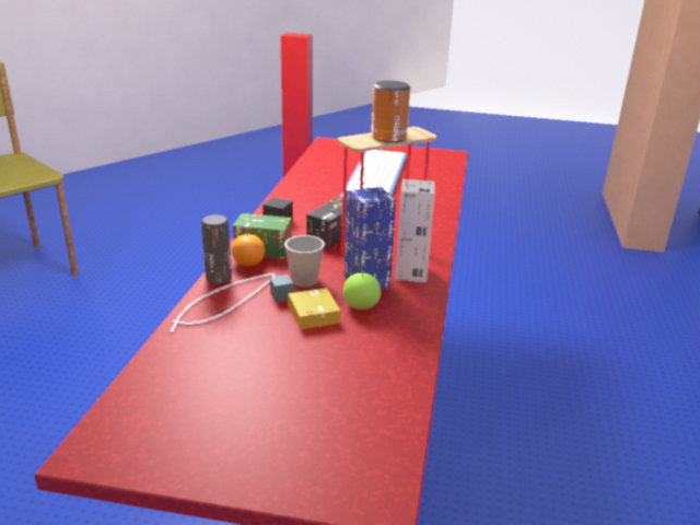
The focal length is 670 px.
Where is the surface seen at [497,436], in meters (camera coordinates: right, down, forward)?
(0.472, 0.559, 2.135)

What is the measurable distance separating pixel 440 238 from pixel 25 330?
1.795 meters

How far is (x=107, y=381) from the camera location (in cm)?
234.3

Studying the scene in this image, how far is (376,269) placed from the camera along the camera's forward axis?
4.398 ft

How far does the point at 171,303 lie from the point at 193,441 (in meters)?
1.911

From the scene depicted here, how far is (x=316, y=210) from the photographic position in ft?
5.050

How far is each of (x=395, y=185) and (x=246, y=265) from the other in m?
0.604

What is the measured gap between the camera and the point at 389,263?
1.345 metres

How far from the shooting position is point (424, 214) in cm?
132.7

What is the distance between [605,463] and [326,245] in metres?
1.186

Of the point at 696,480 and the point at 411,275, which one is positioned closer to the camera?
the point at 411,275

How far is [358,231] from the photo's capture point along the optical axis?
1289 mm

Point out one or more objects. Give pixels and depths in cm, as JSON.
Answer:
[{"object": "can", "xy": [391, 111], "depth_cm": 131.4}, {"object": "box", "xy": [415, 230], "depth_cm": 134.5}, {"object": "cup", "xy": [304, 261], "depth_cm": 133.2}]

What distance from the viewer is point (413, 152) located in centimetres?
215.7

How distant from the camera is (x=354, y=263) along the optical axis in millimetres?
1333

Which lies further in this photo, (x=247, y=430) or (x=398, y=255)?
(x=398, y=255)

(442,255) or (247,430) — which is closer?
(247,430)

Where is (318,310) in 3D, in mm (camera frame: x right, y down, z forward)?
(-57, 87, 1236)
